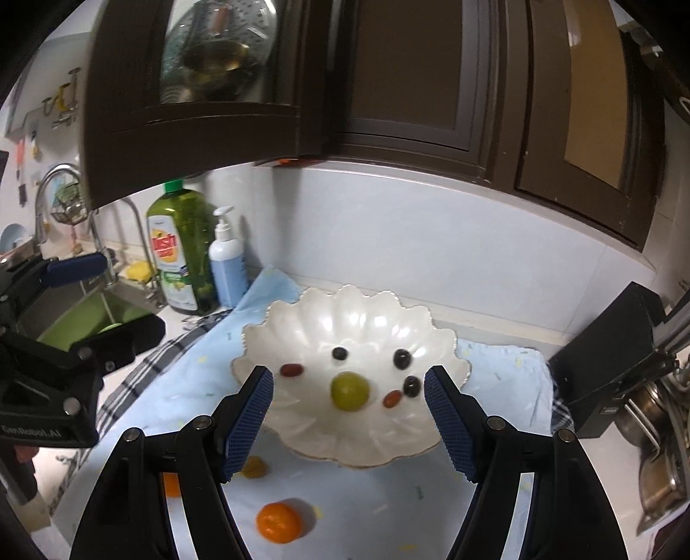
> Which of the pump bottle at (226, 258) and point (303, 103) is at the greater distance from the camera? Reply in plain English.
The pump bottle at (226, 258), I'd say.
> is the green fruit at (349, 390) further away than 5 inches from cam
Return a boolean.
true
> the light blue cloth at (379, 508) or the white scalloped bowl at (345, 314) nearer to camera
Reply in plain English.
The light blue cloth, it seems.
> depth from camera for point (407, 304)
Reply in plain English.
Its depth is about 17.1 inches.
